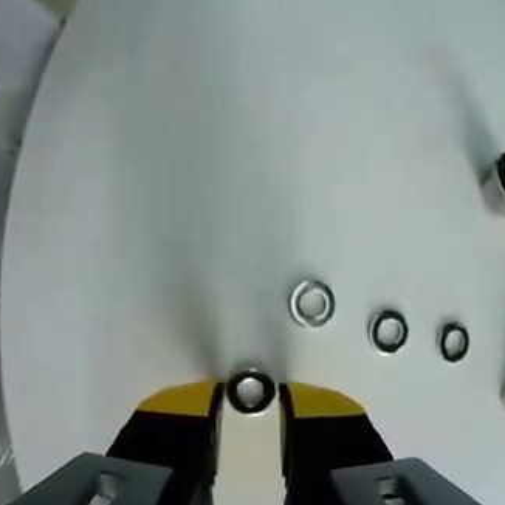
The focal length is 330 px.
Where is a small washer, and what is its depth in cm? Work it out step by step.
Position in the image: (309, 288)
Endpoints: (288, 304), (333, 304)
Apparent size = 333 - 288 = 45 px
Actual size ≈ 1.9 cm
Depth = focal length * actual size / apparent size = 330 * 1.9 / 45 = 13.9 cm
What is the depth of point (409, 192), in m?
0.148
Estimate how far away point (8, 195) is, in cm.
15.6
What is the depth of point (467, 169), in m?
0.152
